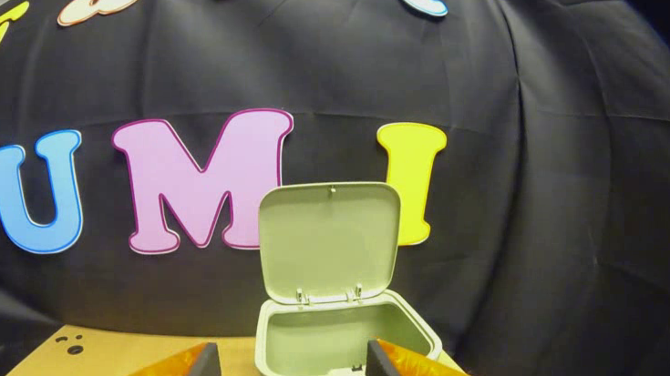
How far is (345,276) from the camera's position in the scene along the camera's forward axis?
399mm

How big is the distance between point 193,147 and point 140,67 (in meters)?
0.223

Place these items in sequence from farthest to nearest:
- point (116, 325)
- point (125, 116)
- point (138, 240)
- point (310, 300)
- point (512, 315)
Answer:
point (512, 315) > point (116, 325) > point (138, 240) > point (125, 116) > point (310, 300)

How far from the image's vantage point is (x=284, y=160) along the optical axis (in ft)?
1.759

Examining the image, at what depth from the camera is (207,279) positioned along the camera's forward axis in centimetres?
55.7

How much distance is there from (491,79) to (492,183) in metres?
0.303

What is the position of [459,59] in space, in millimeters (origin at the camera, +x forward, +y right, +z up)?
(590, 308, 353)

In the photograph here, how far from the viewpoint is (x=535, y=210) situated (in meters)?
0.637

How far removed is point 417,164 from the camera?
600 millimetres

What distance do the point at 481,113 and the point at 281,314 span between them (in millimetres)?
655

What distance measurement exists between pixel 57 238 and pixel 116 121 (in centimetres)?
33.2

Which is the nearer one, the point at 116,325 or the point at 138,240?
the point at 138,240

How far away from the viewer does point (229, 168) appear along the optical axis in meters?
0.510

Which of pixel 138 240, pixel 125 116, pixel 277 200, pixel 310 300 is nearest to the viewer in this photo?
pixel 277 200

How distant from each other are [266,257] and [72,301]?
2.170 ft

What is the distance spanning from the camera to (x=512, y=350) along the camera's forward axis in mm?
601

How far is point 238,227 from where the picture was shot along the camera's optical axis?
541 millimetres

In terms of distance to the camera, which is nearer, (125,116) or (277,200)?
(277,200)

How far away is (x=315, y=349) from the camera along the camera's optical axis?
0.424m

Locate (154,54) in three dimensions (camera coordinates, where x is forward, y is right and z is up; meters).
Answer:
(0.427, -0.326, 0.310)

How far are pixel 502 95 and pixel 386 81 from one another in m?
0.349

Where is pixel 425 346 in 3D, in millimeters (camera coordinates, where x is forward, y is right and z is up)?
(281, 113, -201)
